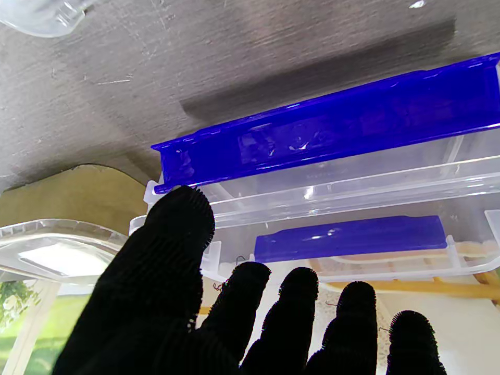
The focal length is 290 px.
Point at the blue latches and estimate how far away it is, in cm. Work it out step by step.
Location: (335, 124)
Endpoints: (162, 165), (499, 90)
Apparent size = sqrt((499 - 162)^2 + (165 - 90)^2) = 345 px
True size: about 13.9 cm
Distance = focal length * true size / apparent size = 290 * 13.9 / 345 = 11.7 cm
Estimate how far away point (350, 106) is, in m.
0.112
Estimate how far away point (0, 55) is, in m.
0.127
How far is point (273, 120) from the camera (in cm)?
12.1
